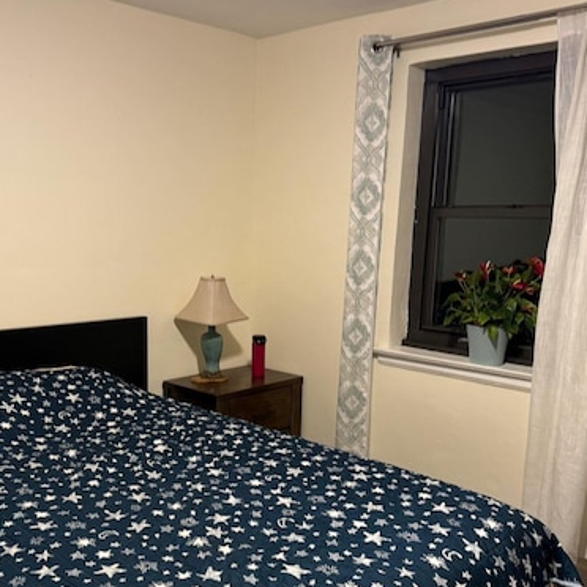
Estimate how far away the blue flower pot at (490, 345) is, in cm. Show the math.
Endpoints: (467, 341), (508, 341)
Physical size ~ 17.0 cm
Apparent size = 508 - 467 = 41 px
Focal length ~ 730 px
Depth = focal length * physical size / apparent size = 730 * 17.0 / 41 = 302.7 cm
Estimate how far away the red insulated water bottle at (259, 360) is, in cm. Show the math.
Endpoints: (259, 334), (258, 381)
Physical size ~ 22.8 cm
Apparent size = sqrt((259 - 258)**2 + (381 - 334)**2) = 47 px
Depth = focal length * physical size / apparent size = 730 * 22.8 / 47 = 354.1 cm
